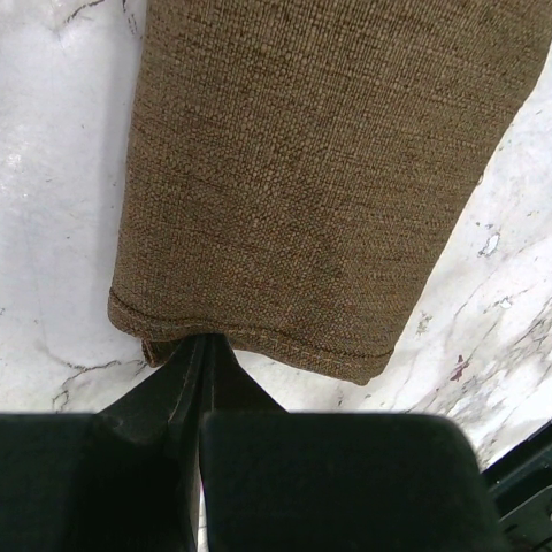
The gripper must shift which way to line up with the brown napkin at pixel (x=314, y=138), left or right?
right

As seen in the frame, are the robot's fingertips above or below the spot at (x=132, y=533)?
above

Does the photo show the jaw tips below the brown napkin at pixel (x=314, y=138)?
yes

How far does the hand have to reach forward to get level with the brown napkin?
0.9 cm

